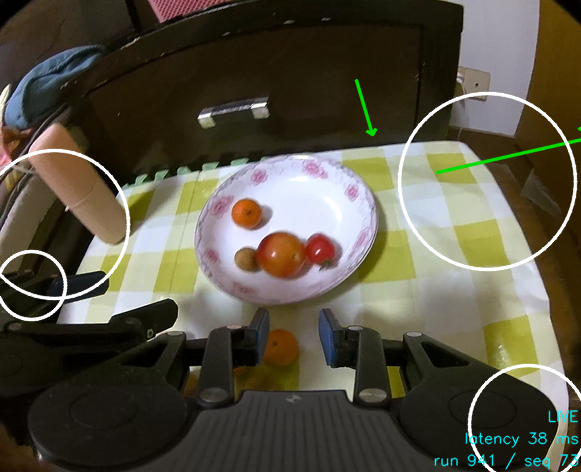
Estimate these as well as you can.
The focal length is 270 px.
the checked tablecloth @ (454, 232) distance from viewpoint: 10.0 in
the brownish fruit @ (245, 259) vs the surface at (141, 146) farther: the surface at (141, 146)
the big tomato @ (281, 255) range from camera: 9.2 in
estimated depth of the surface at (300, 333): 9.3 in
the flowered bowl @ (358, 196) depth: 10.7 in
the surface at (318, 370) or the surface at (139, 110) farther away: the surface at (139, 110)
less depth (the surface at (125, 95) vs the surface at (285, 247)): the surface at (285, 247)
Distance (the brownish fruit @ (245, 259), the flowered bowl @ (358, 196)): 5.2 in
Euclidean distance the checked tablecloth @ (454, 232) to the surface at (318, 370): 7.8 in
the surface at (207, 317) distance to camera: 10.1 in
